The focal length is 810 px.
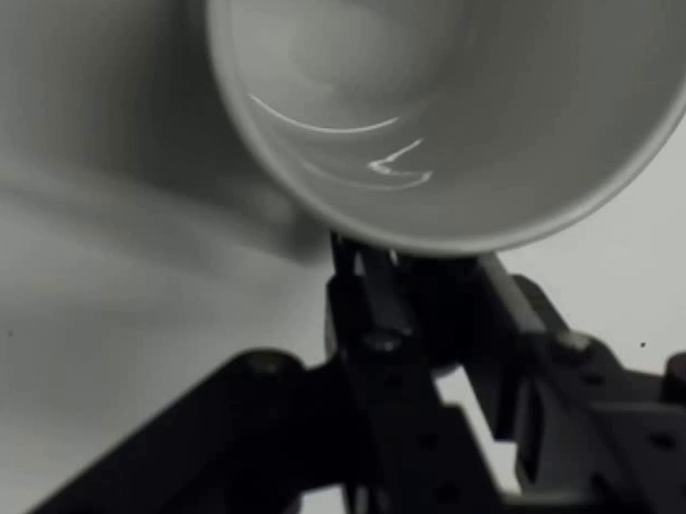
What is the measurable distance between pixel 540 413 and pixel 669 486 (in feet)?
0.101

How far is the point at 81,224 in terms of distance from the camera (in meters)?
0.219

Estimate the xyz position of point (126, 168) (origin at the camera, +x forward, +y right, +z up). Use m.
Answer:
(0.218, -0.060, 0.025)

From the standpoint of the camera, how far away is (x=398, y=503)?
0.091 metres

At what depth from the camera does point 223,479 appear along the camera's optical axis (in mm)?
101

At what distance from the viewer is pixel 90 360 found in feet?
0.759

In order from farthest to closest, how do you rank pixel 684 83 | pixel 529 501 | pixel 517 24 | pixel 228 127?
pixel 228 127 > pixel 517 24 > pixel 684 83 > pixel 529 501

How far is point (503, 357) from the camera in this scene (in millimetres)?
141

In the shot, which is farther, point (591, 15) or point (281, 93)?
point (281, 93)

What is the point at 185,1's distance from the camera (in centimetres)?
20.9

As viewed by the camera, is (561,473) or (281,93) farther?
(281,93)

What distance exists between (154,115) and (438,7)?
0.270ft

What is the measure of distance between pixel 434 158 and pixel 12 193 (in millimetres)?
112

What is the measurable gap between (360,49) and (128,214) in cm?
7.9

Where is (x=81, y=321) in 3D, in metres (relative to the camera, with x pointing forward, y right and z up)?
(0.227, -0.075, -0.018)

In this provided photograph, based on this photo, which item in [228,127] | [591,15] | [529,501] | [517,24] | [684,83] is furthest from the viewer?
[228,127]

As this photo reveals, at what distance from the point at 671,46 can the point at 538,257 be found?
0.110 meters

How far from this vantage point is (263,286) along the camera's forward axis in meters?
0.239

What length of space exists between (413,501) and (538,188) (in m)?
0.090

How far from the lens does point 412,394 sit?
116 mm

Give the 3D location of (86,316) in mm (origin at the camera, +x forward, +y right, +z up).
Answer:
(227, -73, -17)

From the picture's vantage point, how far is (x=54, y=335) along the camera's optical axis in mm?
227

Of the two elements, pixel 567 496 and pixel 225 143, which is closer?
pixel 567 496
